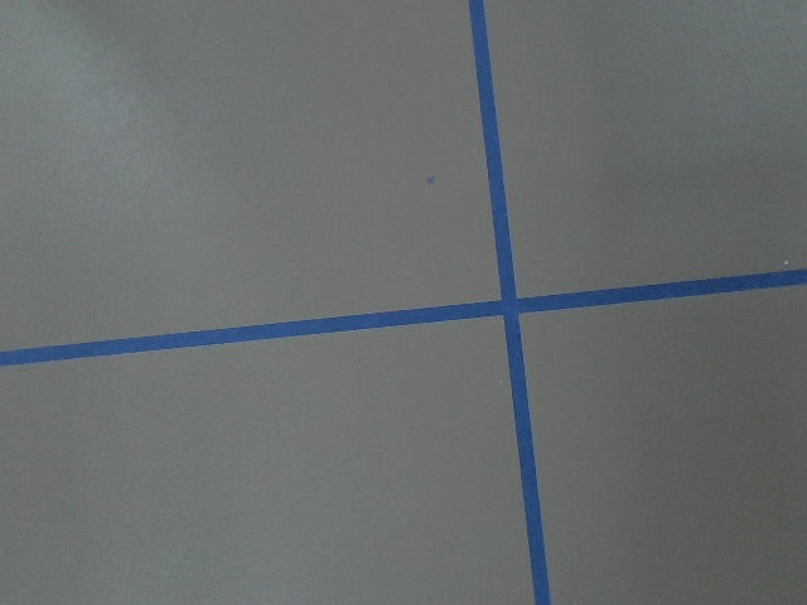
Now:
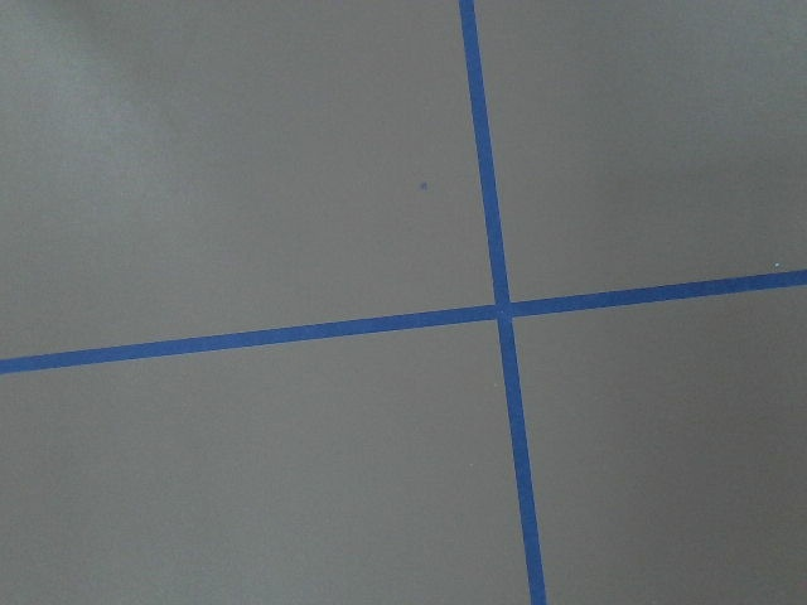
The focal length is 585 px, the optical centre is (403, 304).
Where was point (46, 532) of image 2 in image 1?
[47, 526]
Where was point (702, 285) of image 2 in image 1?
[711, 283]
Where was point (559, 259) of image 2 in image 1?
[566, 255]
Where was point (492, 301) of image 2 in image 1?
[498, 297]
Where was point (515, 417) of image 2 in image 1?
[520, 414]
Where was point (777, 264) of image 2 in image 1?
[786, 262]
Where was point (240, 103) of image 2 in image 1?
[245, 95]
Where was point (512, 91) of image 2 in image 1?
[521, 85]
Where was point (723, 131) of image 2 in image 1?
[733, 128]
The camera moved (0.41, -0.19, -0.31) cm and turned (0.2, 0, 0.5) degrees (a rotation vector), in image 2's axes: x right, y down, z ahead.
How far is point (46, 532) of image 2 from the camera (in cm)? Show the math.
In image 1: (47, 526)
Lens distortion: small
Corrected for the turn = (47, 526) rotated by (-0.2, 0, -0.5) degrees = (48, 531)
Shift in x = 48 - 46 = 2 px, too small to triangulate
Estimated depth ~ 41.1 cm
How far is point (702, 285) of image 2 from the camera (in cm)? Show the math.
In image 1: (711, 283)
Lens distortion: small
Corrected for the turn = (711, 283) rotated by (-0.2, 0, -0.5) degrees = (711, 282)
Shift in x = 711 - 702 = 9 px, too small to triangulate
Estimated depth ~ 39.0 cm
